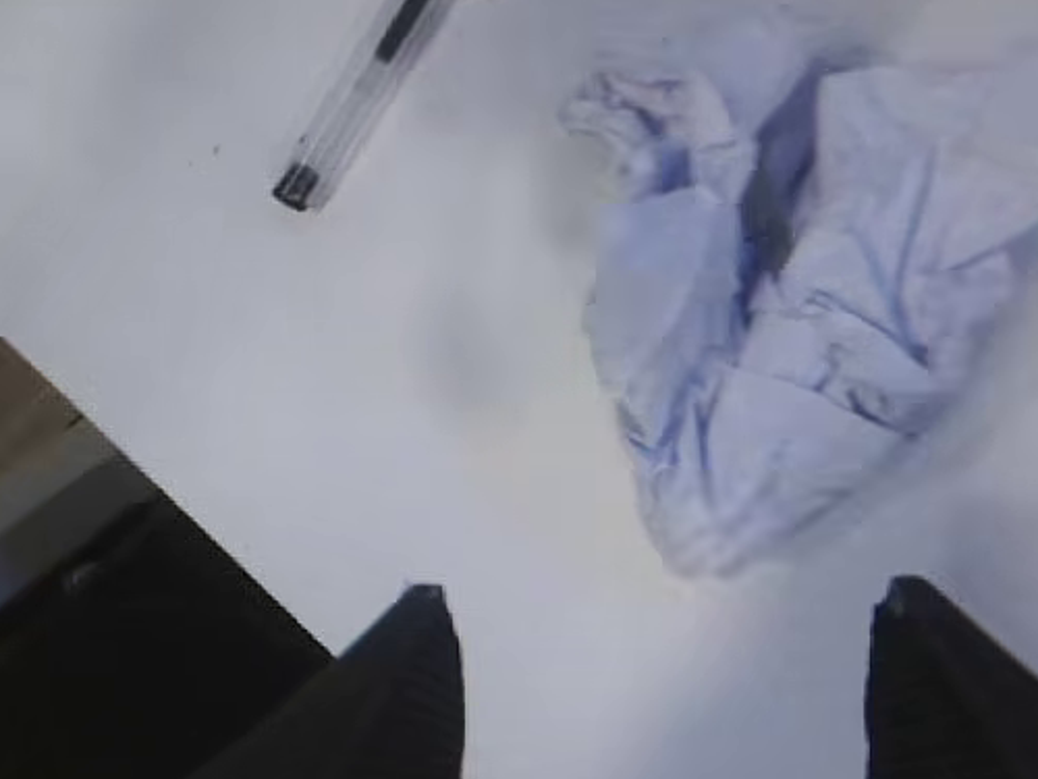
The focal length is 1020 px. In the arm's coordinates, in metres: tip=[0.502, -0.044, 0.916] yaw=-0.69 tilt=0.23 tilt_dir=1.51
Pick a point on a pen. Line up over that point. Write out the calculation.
Pen: at (337, 133)
Going straight down, the gripper lands at: (703, 430)
Offset right in the image: about -0.088 m
Offset up in the image: about 0.057 m
Image right, in the arm's axes = (cos(yaw), sin(yaw)) = (cos(-0.69), sin(-0.69)) = (0.771, -0.637)
Image up, in the arm's axes = (-sin(yaw), cos(yaw)) = (0.637, 0.771)
Move = offset right * image right + offset up * image up = -0.088 * (0.771, -0.637) + 0.057 * (0.637, 0.771) = (-0.032, 0.100) m
Target = tip + move = (0.502, -0.044) + (-0.032, 0.100) = (0.470, 0.056) m
Distance to move = sqrt((-0.032)^2 + 0.100^2) = 0.105 m
Lined up before the move (within 0.02 m)? 0.105 >= 0.02, so no
